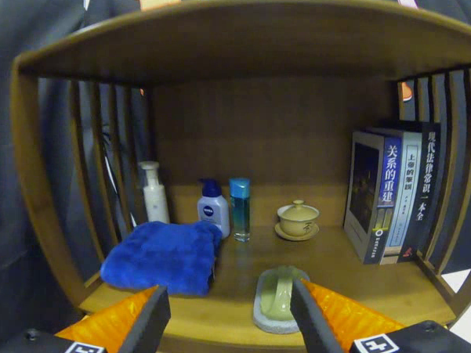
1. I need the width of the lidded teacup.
8.3cm
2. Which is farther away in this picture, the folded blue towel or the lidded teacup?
the lidded teacup
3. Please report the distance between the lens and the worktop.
29.7cm
